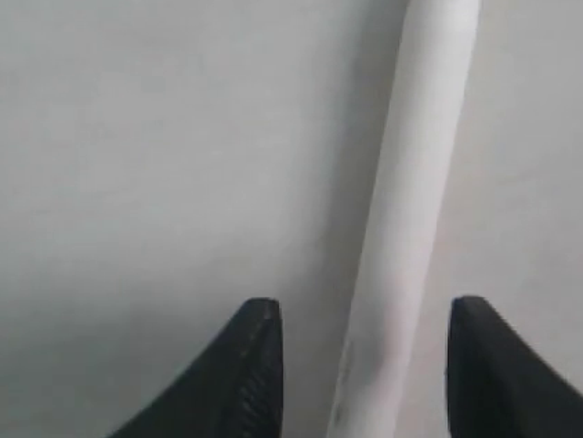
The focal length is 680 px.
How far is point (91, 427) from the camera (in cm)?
17.1
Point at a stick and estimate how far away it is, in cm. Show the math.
Location: (423, 158)
Edge pixels: (376, 179), (444, 192)
Size in the image = √((444 − 376)² + (192 − 179)²) = 69 px
Physical size ≈ 1.4 cm
Depth = focal length × physical size ÷ size in the image = 680 × 1.4 ÷ 69 = 13.8 cm
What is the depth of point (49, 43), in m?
0.156
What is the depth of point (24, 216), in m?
0.164
